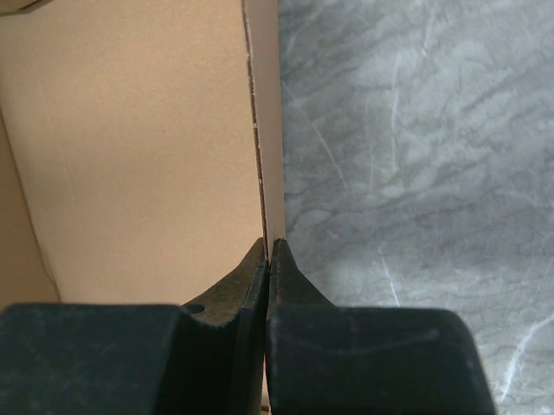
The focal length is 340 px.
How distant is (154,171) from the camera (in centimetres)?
18.6

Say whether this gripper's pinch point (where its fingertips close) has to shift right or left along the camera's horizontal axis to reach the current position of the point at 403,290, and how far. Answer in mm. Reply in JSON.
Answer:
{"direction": "right", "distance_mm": 64}

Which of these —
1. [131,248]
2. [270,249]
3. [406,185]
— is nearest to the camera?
[270,249]

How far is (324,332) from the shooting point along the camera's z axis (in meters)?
0.03

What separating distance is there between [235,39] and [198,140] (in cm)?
5.1

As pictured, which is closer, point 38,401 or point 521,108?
point 38,401

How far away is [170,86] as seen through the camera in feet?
0.55

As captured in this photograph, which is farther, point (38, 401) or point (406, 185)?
point (406, 185)

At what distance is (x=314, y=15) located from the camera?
146 millimetres

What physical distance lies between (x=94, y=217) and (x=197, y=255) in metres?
0.07

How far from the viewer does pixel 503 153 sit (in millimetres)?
138

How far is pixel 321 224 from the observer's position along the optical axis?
0.560ft

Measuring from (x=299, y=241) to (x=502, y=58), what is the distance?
117 millimetres

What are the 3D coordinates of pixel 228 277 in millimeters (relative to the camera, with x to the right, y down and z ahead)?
(-16, 21, 100)

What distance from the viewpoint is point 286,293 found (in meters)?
0.09

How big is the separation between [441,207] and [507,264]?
0.04 m

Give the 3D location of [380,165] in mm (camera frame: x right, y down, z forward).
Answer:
(44, -18, 154)

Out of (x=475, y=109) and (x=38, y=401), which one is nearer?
(x=38, y=401)

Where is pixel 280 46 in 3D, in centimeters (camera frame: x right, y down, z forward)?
(-0.1, -7.3, 15.4)

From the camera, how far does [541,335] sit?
152 millimetres

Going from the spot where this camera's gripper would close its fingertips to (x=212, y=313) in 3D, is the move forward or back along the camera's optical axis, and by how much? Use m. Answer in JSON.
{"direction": "back", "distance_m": 0.077}

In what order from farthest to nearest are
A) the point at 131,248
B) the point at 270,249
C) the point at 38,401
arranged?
the point at 131,248
the point at 270,249
the point at 38,401

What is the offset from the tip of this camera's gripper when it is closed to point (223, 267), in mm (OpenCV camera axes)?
(-29, 17, 44)

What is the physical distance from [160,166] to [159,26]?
69mm

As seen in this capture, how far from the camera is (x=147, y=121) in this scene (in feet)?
0.58

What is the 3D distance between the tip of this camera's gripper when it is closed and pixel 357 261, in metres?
0.05

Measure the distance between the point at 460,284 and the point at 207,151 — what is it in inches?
5.43
